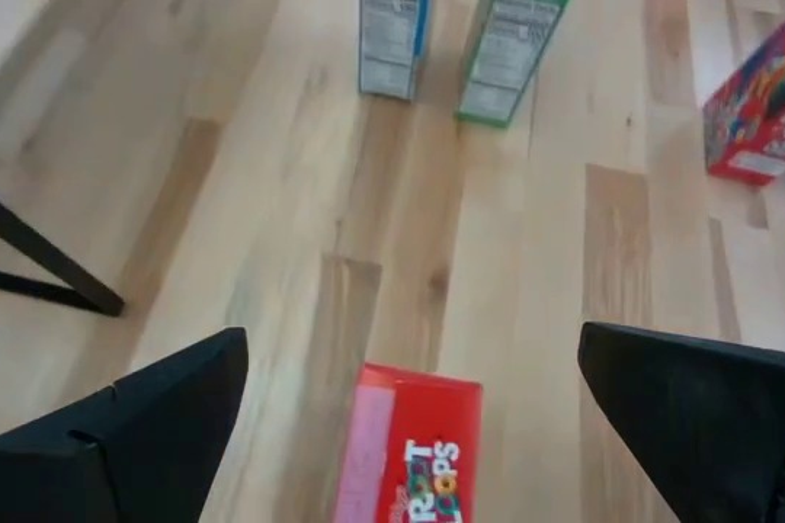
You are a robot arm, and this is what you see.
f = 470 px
If an object at the centre and the green box at pixel column 515, row 23 were listed from right to left, would the green box at pixel column 515, row 23 be listed after or before the centre object?
Answer:
before
Would you be wrong to say the green box at pixel column 515, row 23 is in neither the centre nor the left of the picture?
Answer:
no
